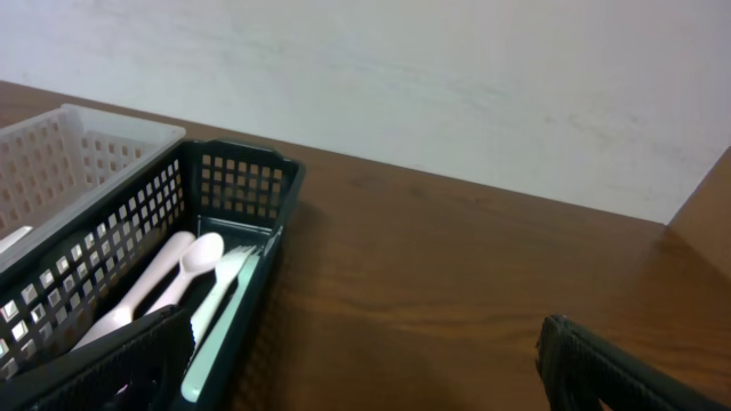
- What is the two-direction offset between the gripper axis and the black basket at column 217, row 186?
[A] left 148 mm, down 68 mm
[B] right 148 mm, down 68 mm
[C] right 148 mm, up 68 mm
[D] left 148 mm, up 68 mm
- [A]
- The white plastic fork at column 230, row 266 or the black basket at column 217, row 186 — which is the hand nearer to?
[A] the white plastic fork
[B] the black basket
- [A]
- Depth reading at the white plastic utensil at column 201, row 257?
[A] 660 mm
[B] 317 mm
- [B]
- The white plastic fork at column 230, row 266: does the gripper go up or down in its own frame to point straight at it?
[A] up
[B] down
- [B]
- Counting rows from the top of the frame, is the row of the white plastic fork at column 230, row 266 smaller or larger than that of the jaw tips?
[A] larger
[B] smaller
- [B]
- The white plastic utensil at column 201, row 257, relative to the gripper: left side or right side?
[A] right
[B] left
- [B]
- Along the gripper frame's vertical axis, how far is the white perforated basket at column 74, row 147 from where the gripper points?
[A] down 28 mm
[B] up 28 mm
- [A]
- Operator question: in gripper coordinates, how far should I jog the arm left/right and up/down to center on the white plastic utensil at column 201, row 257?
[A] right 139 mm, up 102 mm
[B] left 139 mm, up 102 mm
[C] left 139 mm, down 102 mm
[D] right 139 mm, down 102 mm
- [C]
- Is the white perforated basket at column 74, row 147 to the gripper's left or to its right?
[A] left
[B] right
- [A]
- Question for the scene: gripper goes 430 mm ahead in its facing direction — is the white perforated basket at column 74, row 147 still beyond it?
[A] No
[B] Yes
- [A]
